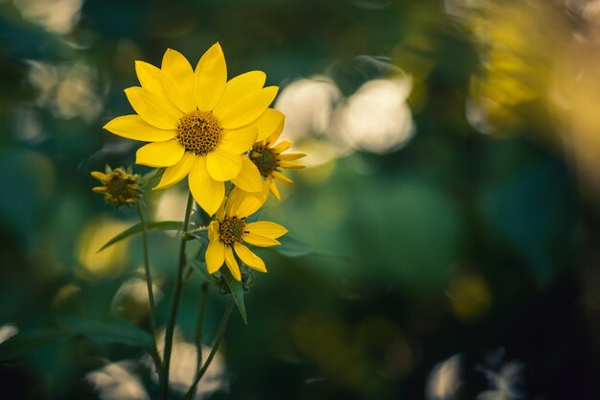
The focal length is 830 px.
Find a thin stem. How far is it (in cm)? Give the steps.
Location: (149, 284)
Endpoints: (139, 201), (158, 372)
Size in pixels = √((158 - 139)² + (372 - 201)²) = 172 px
True size ≈ 6.6 cm
Depth = focal length · true size / size in pixels = 830 · 6.6 / 172 = 31.8 cm
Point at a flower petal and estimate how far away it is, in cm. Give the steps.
Location: (138, 129)
Endpoints: (106, 123), (174, 136)
Size in pixels = √((174 - 106)² + (136 - 123)²) = 69 px
True size ≈ 2.6 cm
Depth = focal length · true size / size in pixels = 830 · 2.6 / 69 = 31.3 cm
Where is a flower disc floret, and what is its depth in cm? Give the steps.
Location: (198, 131)
Endpoints: (179, 119), (218, 144)
Size in pixels = √((218 - 179)² + (144 - 119)²) = 46 px
True size ≈ 1.7 cm
Depth = focal length · true size / size in pixels = 830 · 1.7 / 46 = 30.7 cm
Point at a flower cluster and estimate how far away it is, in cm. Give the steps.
Location: (213, 147)
Endpoints: (165, 53), (265, 270)
Size in pixels = √((265 - 165)² + (270 - 53)²) = 239 px
True size ≈ 9.0 cm
Depth = focal length · true size / size in pixels = 830 · 9.0 / 239 = 31.3 cm
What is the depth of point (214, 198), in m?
0.300
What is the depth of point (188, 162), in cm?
31.0
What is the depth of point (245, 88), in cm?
31.7
